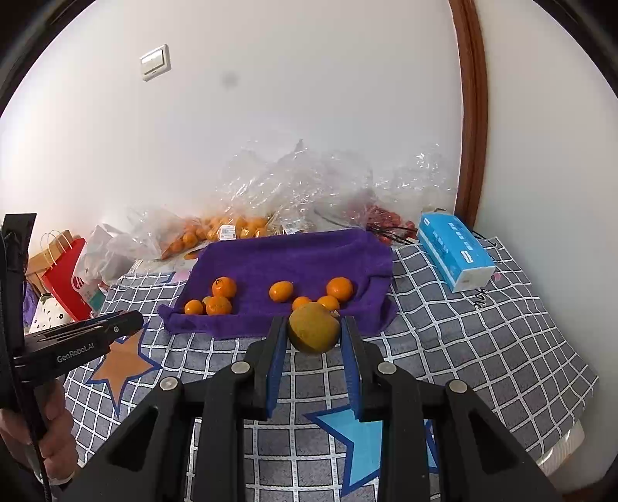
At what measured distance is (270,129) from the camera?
1.632 feet

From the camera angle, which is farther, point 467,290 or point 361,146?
point 361,146

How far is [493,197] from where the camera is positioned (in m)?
0.477

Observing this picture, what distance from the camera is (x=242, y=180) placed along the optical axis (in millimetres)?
510

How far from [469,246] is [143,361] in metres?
0.589

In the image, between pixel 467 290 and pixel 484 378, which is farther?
pixel 467 290

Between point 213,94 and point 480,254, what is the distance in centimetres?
65.8

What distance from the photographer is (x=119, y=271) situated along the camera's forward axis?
56.5 centimetres

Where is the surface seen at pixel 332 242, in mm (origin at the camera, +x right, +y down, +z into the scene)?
(38, -40, 471)

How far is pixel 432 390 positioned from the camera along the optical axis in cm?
6.5

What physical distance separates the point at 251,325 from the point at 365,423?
204 millimetres

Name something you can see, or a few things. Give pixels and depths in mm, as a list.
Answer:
- yellow-green fruit (313, 327): 112 mm

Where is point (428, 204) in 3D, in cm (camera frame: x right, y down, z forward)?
(28.3, -14.5, 52.9)

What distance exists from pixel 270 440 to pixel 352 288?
24.8cm

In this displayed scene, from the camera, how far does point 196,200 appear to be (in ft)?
1.938

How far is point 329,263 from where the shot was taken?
437 mm

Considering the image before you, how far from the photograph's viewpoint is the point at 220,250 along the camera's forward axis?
19.06 inches

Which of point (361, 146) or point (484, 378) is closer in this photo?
point (484, 378)
